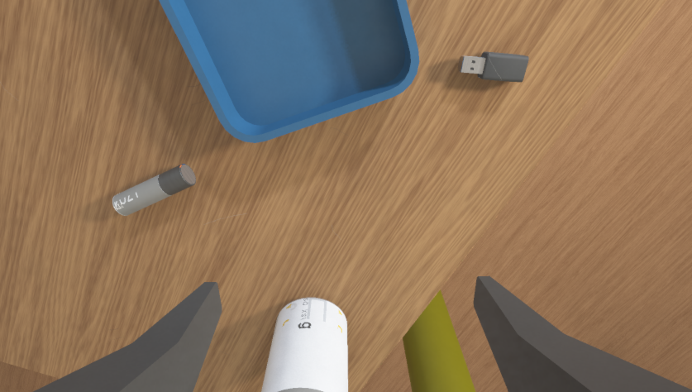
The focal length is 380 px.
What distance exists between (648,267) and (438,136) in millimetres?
1511

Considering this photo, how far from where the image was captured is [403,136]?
0.746 ft

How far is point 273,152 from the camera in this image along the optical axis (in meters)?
0.232

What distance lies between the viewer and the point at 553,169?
3.806 ft

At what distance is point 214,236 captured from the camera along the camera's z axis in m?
0.258

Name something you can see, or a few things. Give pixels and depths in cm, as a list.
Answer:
- battery (154, 189): 22.7 cm
- plug (495, 66): 20.1 cm

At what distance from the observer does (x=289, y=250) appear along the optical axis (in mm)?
263

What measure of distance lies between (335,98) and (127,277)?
0.643 ft

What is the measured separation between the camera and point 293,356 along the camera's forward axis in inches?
9.04

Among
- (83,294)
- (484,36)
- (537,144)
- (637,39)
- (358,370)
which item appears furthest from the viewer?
(637,39)

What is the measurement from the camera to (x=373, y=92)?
202mm

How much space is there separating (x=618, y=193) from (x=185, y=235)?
1349 millimetres

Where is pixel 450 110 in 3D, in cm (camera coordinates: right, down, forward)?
(6.1, -5.0, 22.1)

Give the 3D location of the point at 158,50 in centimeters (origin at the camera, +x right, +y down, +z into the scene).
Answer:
(-10.1, -7.8, 20.6)

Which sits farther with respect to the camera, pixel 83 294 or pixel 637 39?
pixel 637 39

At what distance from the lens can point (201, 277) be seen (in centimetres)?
27.3

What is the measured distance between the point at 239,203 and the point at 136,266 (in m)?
0.093

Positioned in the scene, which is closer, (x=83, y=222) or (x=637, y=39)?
(x=83, y=222)
